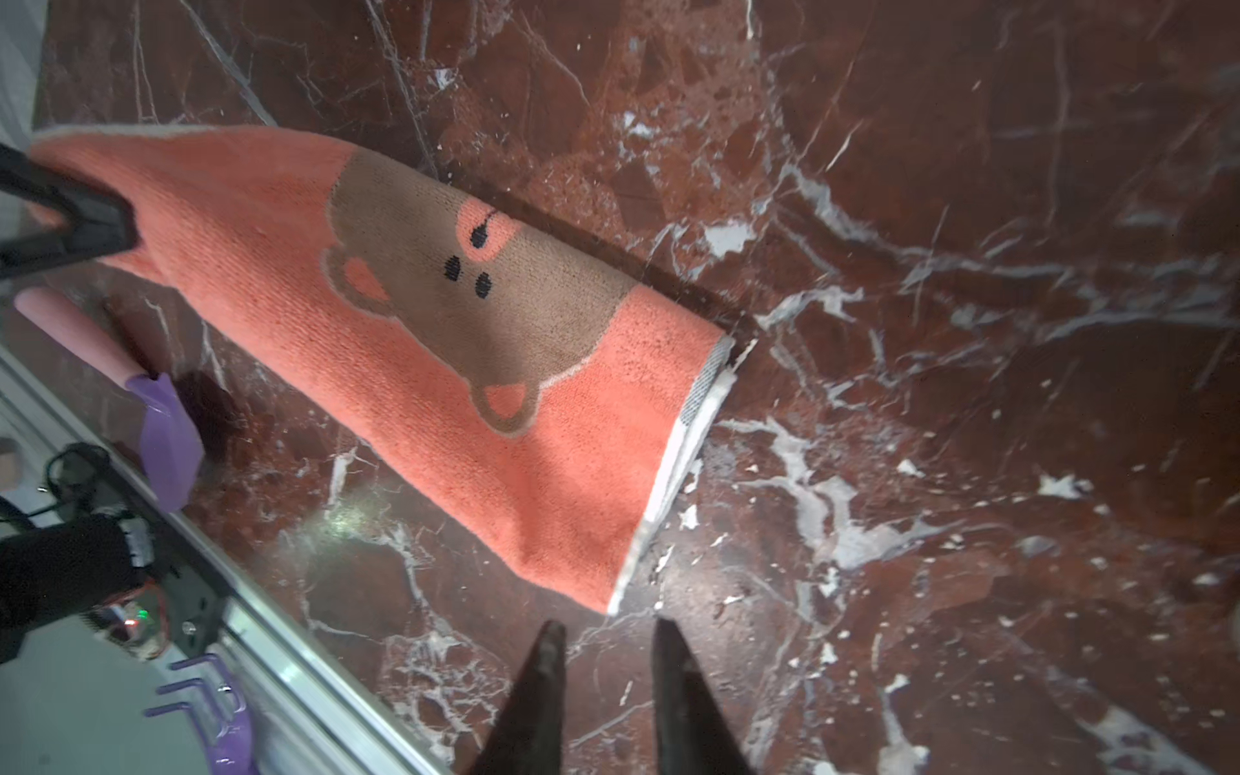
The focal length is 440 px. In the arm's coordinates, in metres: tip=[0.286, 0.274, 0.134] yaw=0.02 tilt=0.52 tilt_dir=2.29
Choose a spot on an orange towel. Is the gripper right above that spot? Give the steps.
Orange towel: at (523, 378)
Where the gripper would land: (689, 480)
Error right in the image ≈ -0.080 m
Error up in the image ≈ 0.046 m
Image right, in the arm's axes = (cos(yaw), sin(yaw)) = (cos(0.02), sin(0.02)) = (1.000, 0.020)
Image up, in the arm's axes = (-sin(yaw), cos(yaw)) = (-0.020, 1.000)
Move = error right × image right + error up × image up = -0.080 × (1.000, 0.020) + 0.046 × (-0.020, 1.000) = (-0.081, 0.044) m
Target = tip + move = (0.286, 0.274) + (-0.081, 0.044) = (0.205, 0.318) m
Length of the move = √((-0.081)² + 0.044²) = 0.092 m
Lined up (within 0.02 m)? 0.092 ≥ 0.02, so no
